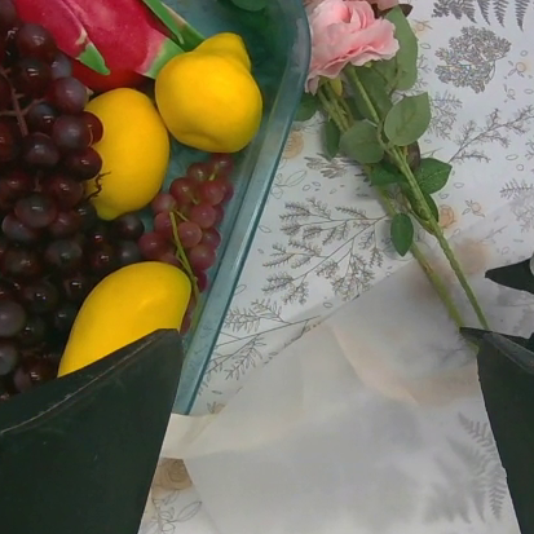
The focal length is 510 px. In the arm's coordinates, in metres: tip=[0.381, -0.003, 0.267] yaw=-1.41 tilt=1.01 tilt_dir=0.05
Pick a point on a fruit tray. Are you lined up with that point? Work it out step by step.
Fruit tray: pixel (274, 34)
Where the gripper would land, going straight down: (277, 344)
Offset right in the picture ≈ -0.010 m
Offset up in the picture ≈ 0.212 m
Picture right, in the arm's axes = (cos(yaw), sin(yaw)) = (cos(-1.41), sin(-1.41)) = (0.160, -0.987)
Picture up, in the arm's axes = (-sin(yaw), cos(yaw)) = (0.987, 0.160)
Move = offset right · picture right + offset up · picture up = -0.010 · (0.160, -0.987) + 0.212 · (0.987, 0.160) = (0.208, 0.044) m
New position = tip + move = (0.381, -0.003) + (0.208, 0.044) = (0.589, 0.041) m
Length of the move = √(0.208² + 0.044²) = 0.213 m
Lined up (within 0.02 m)? 0.213 ≥ 0.02, so no
